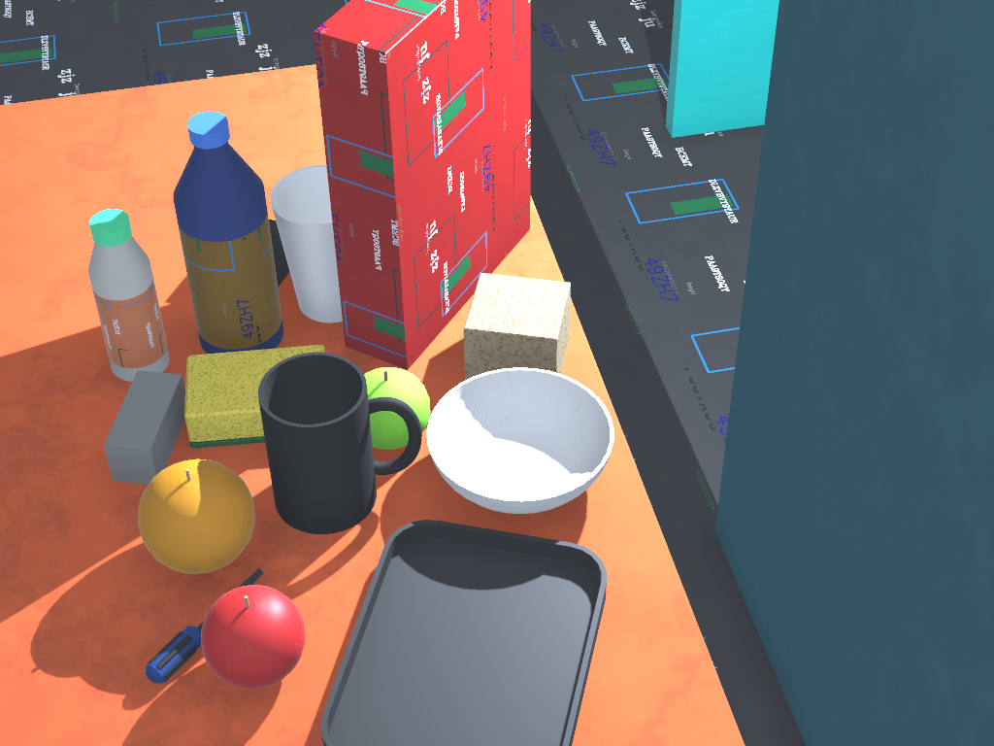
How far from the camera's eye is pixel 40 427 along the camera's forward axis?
1.274 metres

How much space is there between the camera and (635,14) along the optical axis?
3343 mm

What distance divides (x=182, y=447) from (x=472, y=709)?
33.6 centimetres

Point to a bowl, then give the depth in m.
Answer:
[520,439], 1.253 m

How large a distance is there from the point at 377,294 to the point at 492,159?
153 millimetres

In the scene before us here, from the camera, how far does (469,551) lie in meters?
1.173

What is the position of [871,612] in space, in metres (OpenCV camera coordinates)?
(0.404, 0.258, 1.751)

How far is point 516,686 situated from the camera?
1087 mm

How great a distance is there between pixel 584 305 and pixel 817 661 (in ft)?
2.922

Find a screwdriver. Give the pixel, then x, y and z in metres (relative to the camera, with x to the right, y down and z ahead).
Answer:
[181, 648], at (-0.213, 0.186, 1.096)

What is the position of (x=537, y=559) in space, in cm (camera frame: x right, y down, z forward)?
(2.9, 13.4, 116.7)

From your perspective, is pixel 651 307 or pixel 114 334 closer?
pixel 114 334

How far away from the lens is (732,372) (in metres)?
2.559

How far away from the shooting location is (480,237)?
4.450 ft

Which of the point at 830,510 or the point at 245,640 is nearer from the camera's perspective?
the point at 245,640

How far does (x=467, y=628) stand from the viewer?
112.2 cm

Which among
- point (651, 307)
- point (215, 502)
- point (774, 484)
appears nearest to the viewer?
point (215, 502)

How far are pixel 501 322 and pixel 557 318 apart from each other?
0.044 meters

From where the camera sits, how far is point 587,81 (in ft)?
10.384
